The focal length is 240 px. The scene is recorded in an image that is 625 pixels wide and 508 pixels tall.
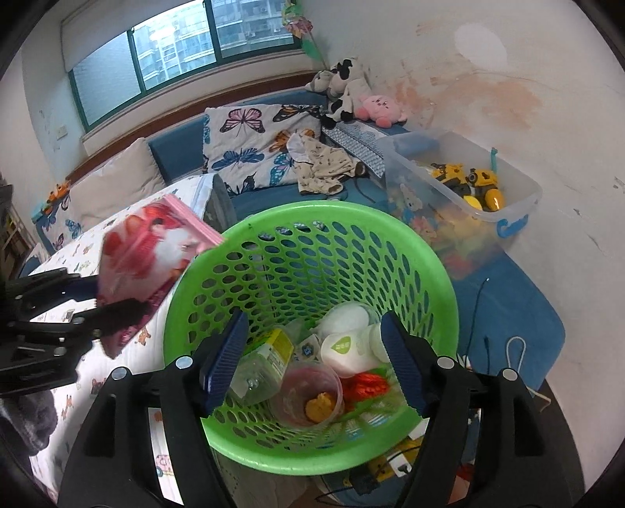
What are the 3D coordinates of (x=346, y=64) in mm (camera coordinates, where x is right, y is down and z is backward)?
(148, -872, -864)

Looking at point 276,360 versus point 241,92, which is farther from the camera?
point 241,92

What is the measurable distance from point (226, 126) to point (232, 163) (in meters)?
0.197

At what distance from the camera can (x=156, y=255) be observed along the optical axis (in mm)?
129

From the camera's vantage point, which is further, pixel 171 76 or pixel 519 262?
pixel 171 76

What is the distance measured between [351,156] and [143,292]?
978 mm

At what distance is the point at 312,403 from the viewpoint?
0.305 m

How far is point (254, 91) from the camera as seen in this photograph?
1216mm

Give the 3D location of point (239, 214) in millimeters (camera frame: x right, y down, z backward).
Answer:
(-298, -151, -922)

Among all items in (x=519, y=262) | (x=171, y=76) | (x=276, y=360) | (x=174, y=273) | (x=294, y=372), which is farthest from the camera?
(x=171, y=76)

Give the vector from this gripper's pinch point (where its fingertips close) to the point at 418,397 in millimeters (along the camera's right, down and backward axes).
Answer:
(35, 13, 63)

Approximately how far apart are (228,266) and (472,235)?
1.621 feet

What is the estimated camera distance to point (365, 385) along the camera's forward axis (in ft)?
0.925

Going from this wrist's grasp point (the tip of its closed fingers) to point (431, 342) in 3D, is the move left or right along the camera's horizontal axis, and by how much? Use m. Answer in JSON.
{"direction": "right", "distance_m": 0.094}

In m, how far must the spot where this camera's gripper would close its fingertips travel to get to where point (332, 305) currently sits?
0.274

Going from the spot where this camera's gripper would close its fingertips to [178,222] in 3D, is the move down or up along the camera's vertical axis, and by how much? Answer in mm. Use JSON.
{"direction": "up", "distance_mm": 57}

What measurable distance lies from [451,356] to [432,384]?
0.097m

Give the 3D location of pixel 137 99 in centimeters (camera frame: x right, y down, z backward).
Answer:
(-145.3, -125.5, -126.0)

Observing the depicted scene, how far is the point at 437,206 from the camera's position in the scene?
0.517 meters

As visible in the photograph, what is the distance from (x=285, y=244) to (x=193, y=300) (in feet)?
0.441

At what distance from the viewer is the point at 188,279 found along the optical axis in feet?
0.769

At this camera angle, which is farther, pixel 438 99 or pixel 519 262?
pixel 438 99

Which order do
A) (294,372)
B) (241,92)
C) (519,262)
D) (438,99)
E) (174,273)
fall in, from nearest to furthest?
(174,273) < (294,372) < (519,262) < (438,99) < (241,92)

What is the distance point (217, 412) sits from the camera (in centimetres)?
16.3

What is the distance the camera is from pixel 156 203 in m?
0.152

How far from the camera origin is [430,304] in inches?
7.44

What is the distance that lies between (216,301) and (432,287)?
0.236 metres
